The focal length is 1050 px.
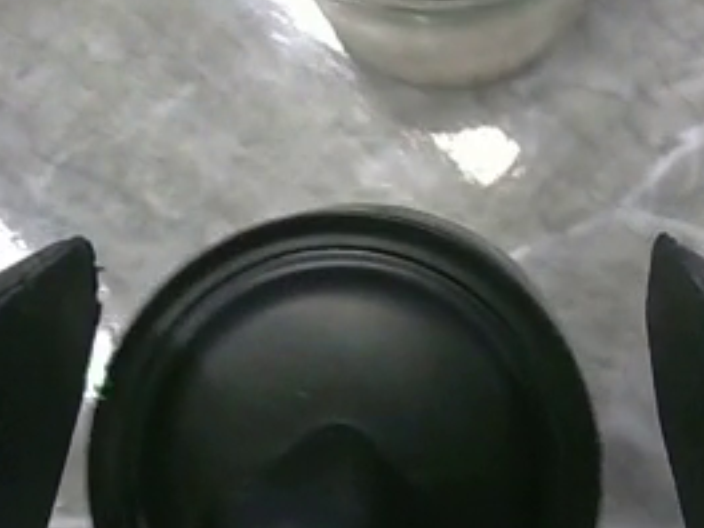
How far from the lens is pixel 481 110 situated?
9.13 inches

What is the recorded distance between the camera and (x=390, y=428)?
0.121m

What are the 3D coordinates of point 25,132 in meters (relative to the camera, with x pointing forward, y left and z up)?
(0.244, 0.075, 0.031)

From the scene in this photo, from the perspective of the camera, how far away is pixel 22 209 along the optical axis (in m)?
0.244

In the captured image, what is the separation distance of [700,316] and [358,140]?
125 millimetres

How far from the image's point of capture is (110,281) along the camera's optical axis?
24.2cm

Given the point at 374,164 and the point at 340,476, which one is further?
the point at 374,164

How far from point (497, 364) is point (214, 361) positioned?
3.3 cm

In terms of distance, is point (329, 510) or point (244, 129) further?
point (244, 129)

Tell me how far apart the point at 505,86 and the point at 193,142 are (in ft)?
0.236

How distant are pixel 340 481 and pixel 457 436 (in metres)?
0.026

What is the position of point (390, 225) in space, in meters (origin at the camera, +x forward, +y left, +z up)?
(0.126, -0.005, 0.005)

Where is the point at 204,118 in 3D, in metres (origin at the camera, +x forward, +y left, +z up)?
(0.239, 0.034, 0.033)

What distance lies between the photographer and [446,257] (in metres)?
0.124

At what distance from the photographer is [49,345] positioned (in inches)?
5.40

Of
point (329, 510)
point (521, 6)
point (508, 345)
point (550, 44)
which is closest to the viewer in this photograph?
point (329, 510)

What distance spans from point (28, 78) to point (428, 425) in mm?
161

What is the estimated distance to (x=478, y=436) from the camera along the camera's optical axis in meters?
0.121

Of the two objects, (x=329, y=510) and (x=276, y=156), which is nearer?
(x=329, y=510)

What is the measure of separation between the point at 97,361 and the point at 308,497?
15.9 centimetres

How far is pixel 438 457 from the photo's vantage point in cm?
12.0

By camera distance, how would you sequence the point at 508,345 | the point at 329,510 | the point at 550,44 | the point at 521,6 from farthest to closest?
the point at 550,44, the point at 521,6, the point at 508,345, the point at 329,510

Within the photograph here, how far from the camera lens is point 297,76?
0.236 meters
